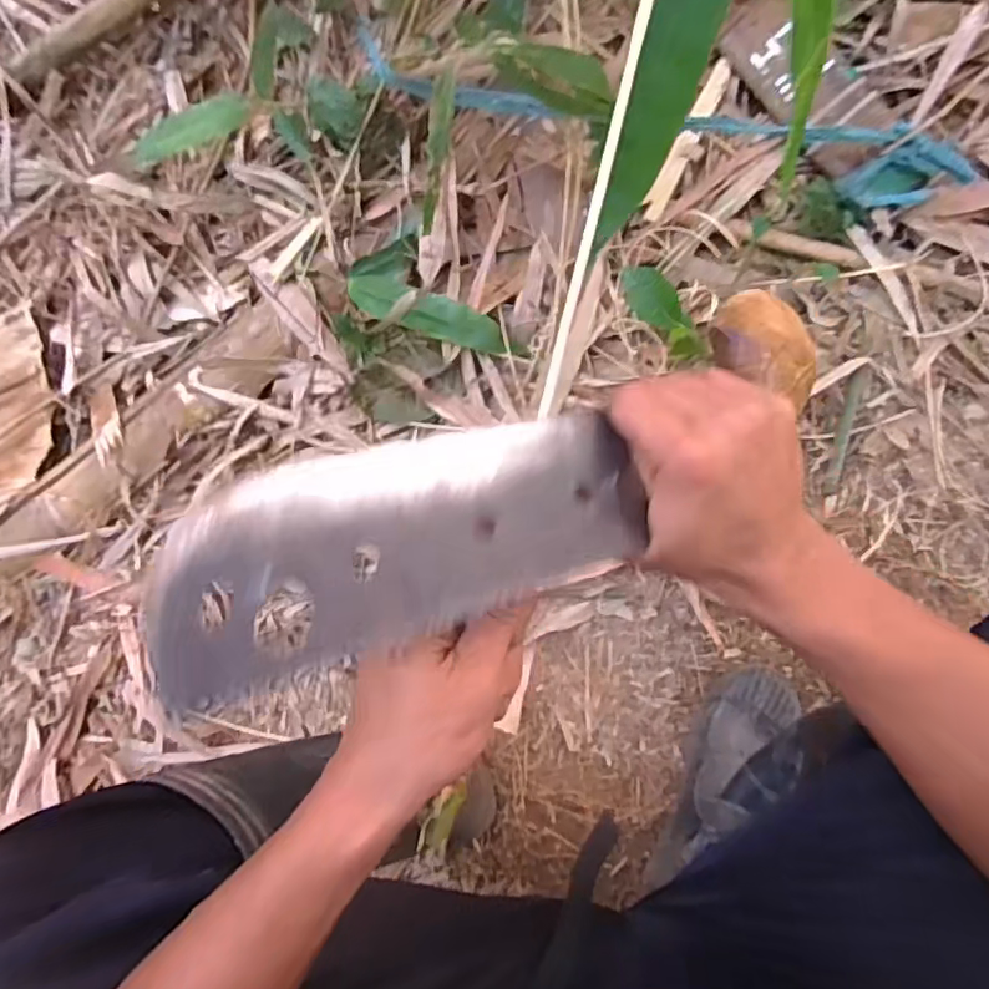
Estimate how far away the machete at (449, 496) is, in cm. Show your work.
Opposite edges: (144, 631), (813, 377)
True size ≈ 31.4 cm
Apparent size = sqrt((813 - 144)^2 + (631 - 377)^2) = 716 px
Focal length ≈ 710 px
Depth = focal length * true size / apparent size = 710 * 31.4 / 716 = 31.1 cm
